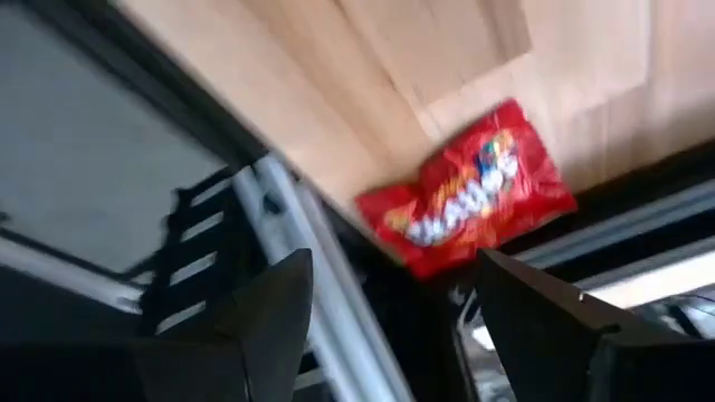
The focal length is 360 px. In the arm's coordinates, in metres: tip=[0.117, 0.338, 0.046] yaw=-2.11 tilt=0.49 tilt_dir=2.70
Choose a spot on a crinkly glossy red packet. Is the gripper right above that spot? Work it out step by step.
Crinkly glossy red packet: pixel (487, 193)
Where the gripper would land: (386, 158)
Error right in the picture ≈ 0.041 m
Error up in the picture ≈ -0.014 m
Picture right, in the arm's axes = (cos(yaw), sin(yaw)) = (cos(-2.11), sin(-2.11)) = (-0.513, -0.858)
Picture up, in the arm's axes = (-sin(yaw), cos(yaw)) = (0.858, -0.513)
Move = error right × picture right + error up × picture up = 0.041 × (-0.513, -0.858) + (-0.014) × (0.858, -0.513) = (-0.033, -0.028) m
New position = tip + move = (0.117, 0.338) + (-0.033, -0.028) = (0.084, 0.310) m
Distance to move = √((-0.033)² + (-0.028)²) = 0.043 m
Lined up (within 0.02 m)? 0.043 ≥ 0.02, so no
